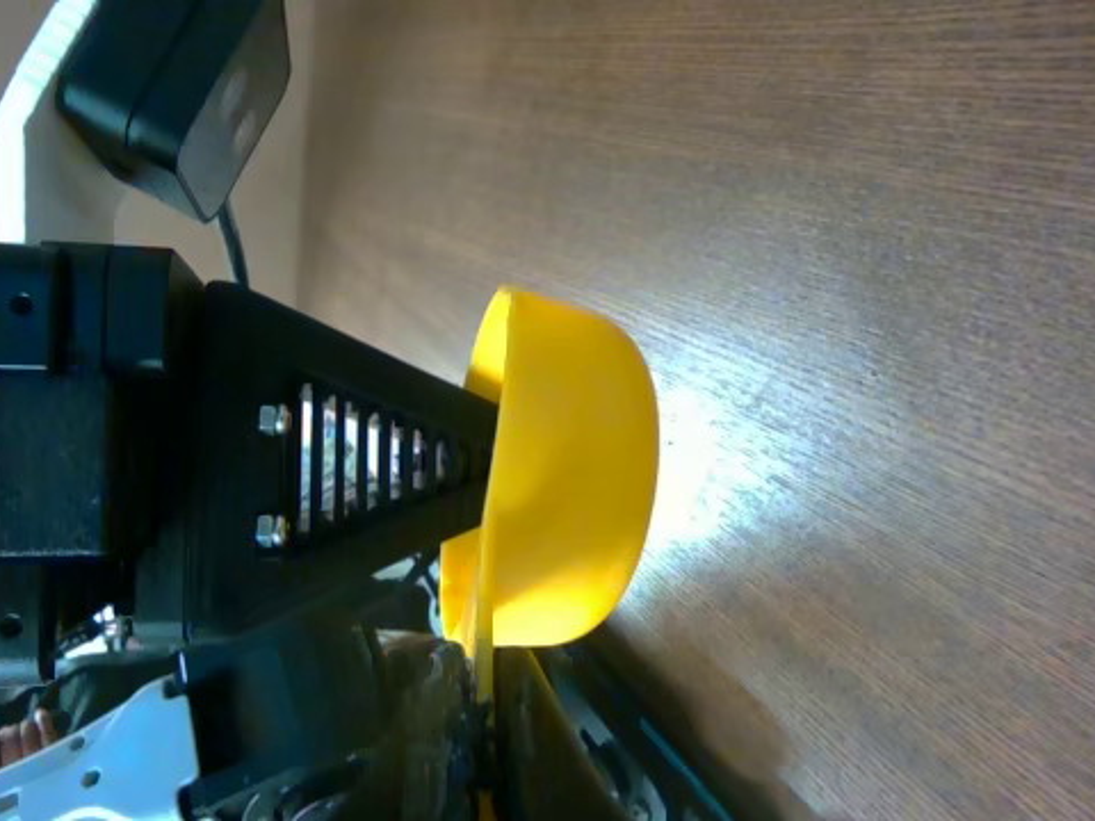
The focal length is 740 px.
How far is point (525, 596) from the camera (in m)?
0.125
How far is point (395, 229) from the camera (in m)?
0.542
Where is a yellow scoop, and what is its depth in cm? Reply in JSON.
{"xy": [539, 568], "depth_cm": 12.3}
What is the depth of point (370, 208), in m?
0.589
